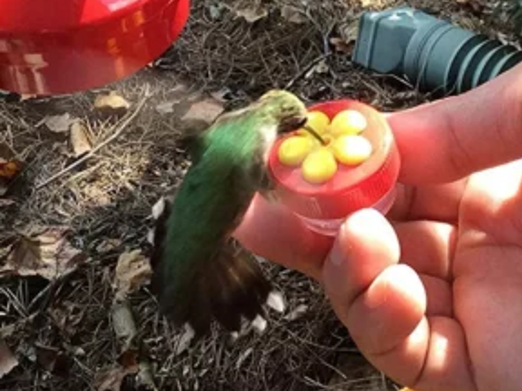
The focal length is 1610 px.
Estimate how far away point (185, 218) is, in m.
0.500
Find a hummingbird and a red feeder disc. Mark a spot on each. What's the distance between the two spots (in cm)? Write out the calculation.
Hummingbird: at (216, 214), depth ~ 49.2 cm
Red feeder disc: at (345, 178), depth ~ 46.9 cm
Offset across the image ~ 4.2 cm
Depth offset = 49.2 - 46.9 = 2.3 cm
Straight-line distance = sqrt(offset across the image**2 + depth offset**2) = sqrt(4.2**2 + 2.3**2) = 4.8 cm
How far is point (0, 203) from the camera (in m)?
0.719
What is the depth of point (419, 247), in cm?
53.1
